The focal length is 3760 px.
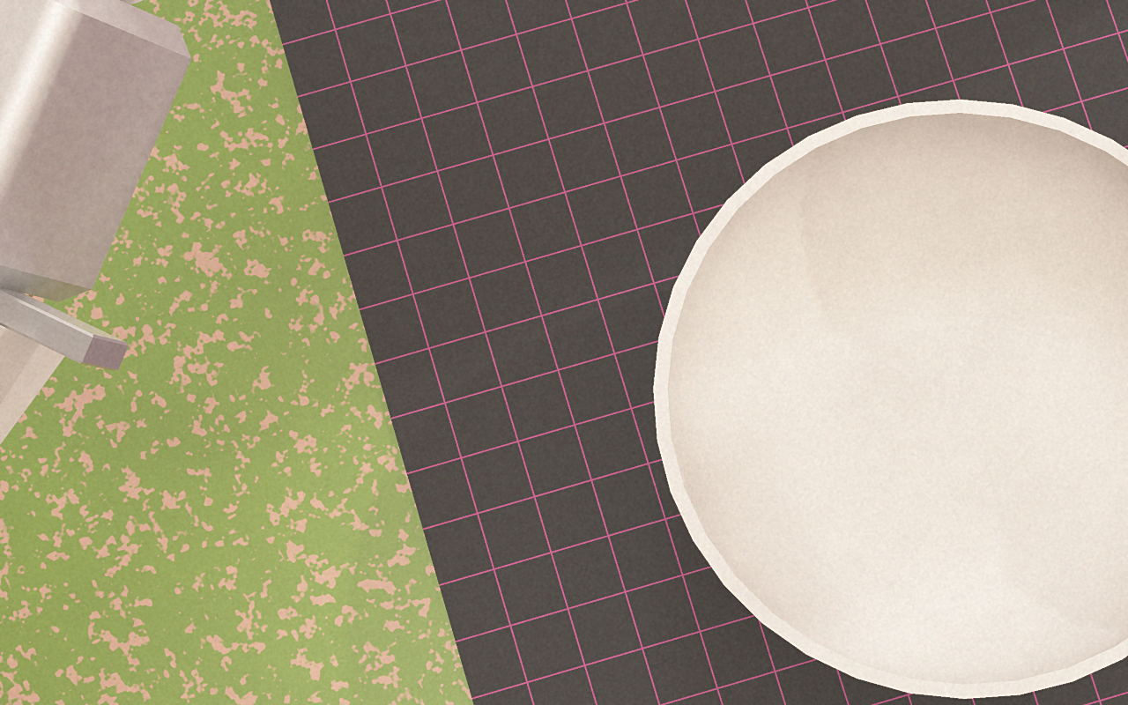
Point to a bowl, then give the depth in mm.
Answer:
(915, 397), 828 mm

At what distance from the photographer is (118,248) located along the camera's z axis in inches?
33.32

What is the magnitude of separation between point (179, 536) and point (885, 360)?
16.0cm

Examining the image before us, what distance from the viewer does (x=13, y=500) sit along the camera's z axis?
83.2cm

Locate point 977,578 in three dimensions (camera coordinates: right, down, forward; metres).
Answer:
(0.090, 0.049, 0.818)

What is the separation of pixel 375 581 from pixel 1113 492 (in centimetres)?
16.2

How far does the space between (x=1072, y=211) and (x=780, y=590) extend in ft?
0.351

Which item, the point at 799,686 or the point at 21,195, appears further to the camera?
the point at 799,686

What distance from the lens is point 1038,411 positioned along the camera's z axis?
2.713 ft

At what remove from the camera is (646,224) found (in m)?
0.844

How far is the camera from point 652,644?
0.820 metres

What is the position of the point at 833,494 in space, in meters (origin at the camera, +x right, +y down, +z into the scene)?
(0.059, 0.031, 0.823)

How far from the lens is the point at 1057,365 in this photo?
0.829m

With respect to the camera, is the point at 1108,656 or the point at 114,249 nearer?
the point at 1108,656

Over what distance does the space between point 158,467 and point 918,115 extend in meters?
0.184

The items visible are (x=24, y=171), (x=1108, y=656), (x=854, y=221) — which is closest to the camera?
(x=24, y=171)

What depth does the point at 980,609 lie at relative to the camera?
81.3 centimetres

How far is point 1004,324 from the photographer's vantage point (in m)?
0.832
